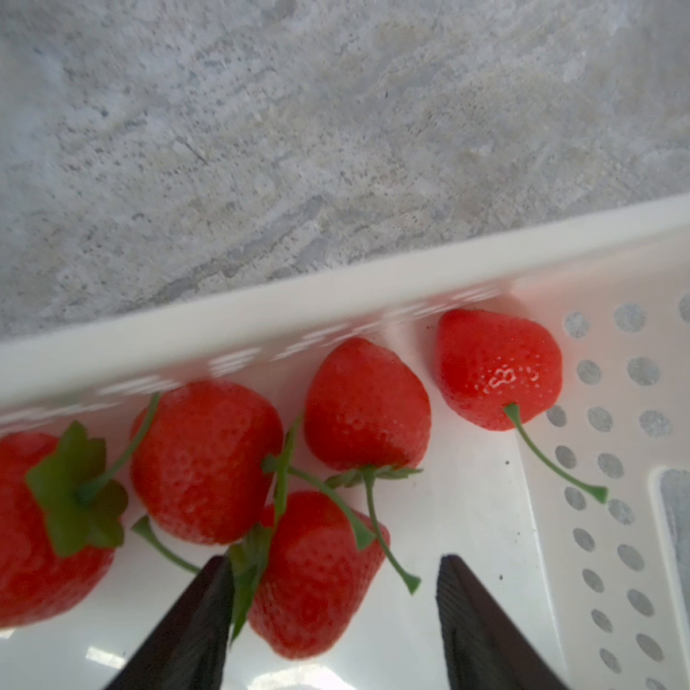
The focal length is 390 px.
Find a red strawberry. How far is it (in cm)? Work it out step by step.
Location: (202, 482)
Edge pixels: (143, 439), (271, 481)
Size in pixels = sqrt((271 - 143)^2 + (481 - 439)^2) = 135 px
Real size ≈ 3.3 cm
Depth = focal length * real size / size in pixels = 390 * 3.3 / 135 = 9.5 cm
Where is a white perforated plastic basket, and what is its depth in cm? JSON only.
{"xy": [665, 288], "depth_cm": 9.6}
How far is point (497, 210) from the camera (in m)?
0.162
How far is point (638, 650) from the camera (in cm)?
12.7
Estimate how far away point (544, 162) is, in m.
0.171
